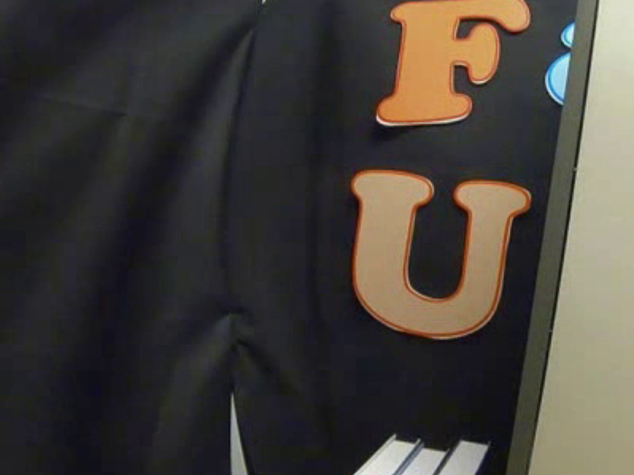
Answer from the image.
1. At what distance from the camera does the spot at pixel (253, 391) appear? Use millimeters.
1033
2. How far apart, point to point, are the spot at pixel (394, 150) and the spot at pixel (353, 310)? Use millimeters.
352
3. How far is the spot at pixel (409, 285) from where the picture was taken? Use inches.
35.7
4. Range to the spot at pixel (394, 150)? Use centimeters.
92.7
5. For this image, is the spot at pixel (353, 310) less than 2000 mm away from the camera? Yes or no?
Yes
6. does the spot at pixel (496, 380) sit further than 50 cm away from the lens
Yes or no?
Yes
